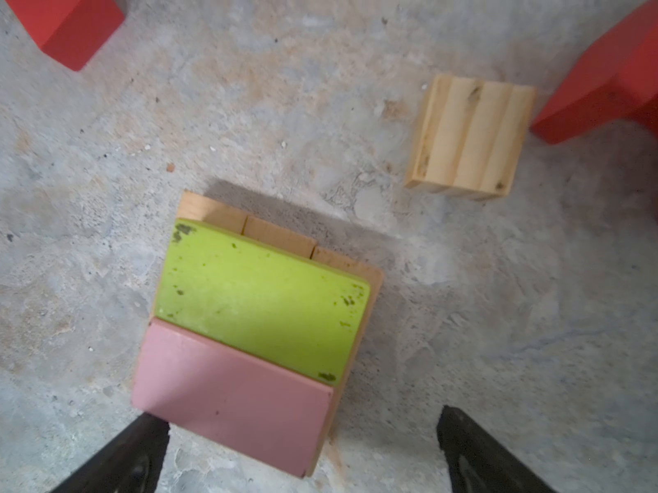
Tell me the distance from the viewpoint to the green brick seen at (262, 298). Measure in cm. No need to be exact.

8 cm.

How far does the camera sit from the pink brick seen at (232, 397), in cm? No need to be exact.

8 cm.

how far the pink brick seen at (232, 397) from the surface at (615, 171)
Measure in cm. No need to be exact.

14 cm.

For the log: distance between the green brick seen at (262, 298) and the surface at (297, 130), in cm? No need to be exact.

6 cm.

Could you estimate how far the surface at (138, 185) is from the camera, in cm? No need to be exact.

11 cm.

depth of the surface at (615, 171)
Measure in cm. No need to be exact.

11 cm.

For the log: distance between the surface at (126, 88) and the surface at (26, 367), in cm? No need to be exact.

13 cm.

